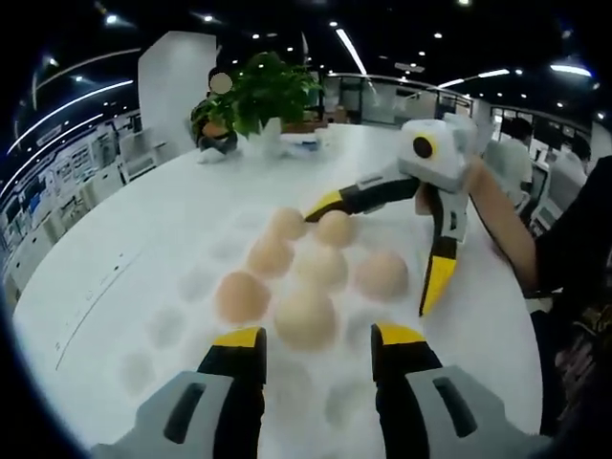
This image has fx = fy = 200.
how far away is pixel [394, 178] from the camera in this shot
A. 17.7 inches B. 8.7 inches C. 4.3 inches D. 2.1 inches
B

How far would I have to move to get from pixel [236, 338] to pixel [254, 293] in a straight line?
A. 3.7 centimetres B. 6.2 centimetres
B

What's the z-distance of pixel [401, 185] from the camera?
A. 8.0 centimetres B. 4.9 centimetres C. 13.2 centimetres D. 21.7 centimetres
D

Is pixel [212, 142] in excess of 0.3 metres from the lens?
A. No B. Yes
B

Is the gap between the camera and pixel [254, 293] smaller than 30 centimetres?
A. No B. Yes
B

